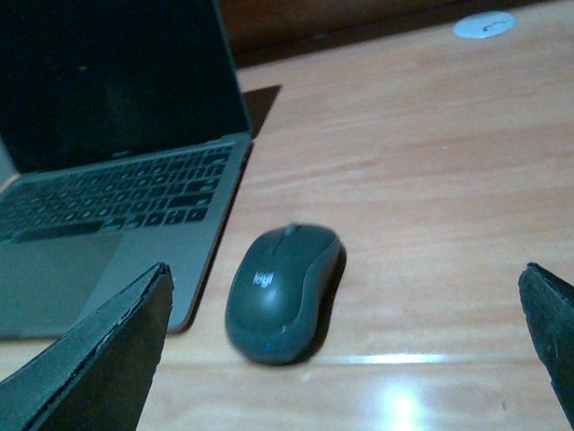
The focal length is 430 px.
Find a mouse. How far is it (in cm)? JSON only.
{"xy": [284, 291], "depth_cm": 22.5}
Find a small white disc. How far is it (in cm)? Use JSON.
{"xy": [484, 25], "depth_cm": 47.5}
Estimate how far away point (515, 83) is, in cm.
37.6
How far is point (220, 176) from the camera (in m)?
0.37
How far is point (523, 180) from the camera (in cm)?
28.6
